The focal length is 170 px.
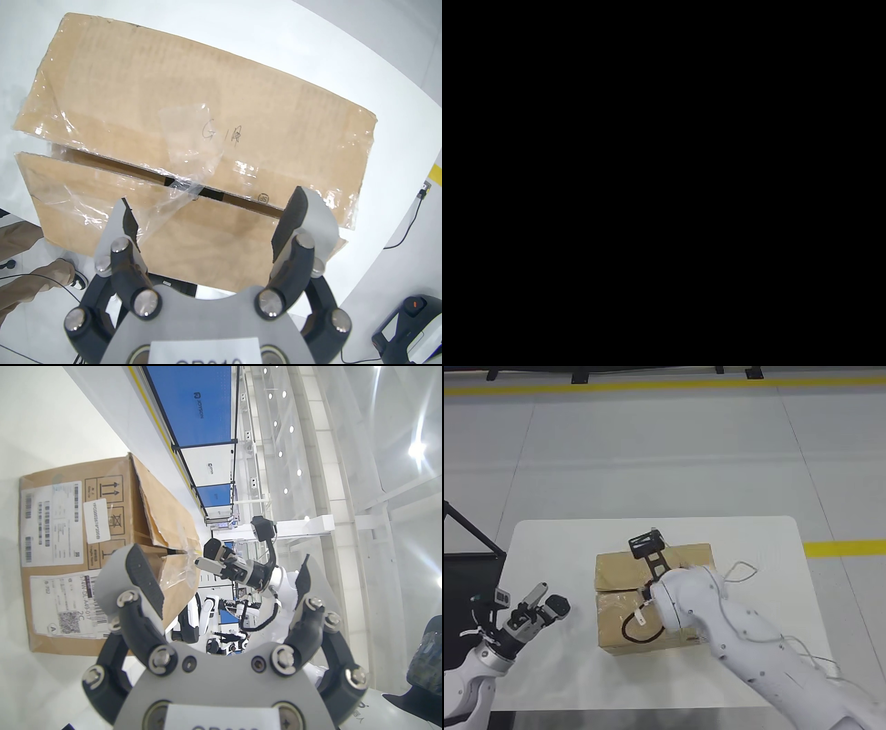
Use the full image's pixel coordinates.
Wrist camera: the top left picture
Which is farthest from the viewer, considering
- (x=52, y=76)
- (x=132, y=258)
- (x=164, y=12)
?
(x=164, y=12)

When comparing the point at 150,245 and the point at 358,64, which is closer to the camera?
the point at 150,245

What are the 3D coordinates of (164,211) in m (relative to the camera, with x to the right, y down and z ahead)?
(-0.049, 0.027, 0.164)

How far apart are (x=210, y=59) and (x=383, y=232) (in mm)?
519

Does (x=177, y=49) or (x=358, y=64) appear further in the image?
(x=358, y=64)

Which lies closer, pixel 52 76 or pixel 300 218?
pixel 300 218

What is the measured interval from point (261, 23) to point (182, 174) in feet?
1.056

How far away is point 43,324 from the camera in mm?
1092

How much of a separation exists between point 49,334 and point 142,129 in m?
1.885

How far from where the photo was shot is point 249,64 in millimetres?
145

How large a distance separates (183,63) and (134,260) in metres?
0.158

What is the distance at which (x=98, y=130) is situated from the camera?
0.480 ft

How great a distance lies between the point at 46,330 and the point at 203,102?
6.268 ft

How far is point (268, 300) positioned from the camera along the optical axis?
58 mm

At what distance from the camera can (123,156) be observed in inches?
5.94

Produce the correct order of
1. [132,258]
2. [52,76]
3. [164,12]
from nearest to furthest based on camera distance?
[132,258] < [52,76] < [164,12]

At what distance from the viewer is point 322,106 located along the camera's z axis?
154 mm

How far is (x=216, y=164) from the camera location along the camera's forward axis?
0.511ft

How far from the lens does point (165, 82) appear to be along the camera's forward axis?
0.145m

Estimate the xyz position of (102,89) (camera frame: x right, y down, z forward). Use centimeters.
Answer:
(-10.0, -8.4, 14.2)

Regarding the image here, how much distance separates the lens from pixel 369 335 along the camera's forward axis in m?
1.237

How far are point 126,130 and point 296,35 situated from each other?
0.343m

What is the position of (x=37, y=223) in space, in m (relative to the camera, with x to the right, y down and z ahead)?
(-0.393, 0.086, 0.355)
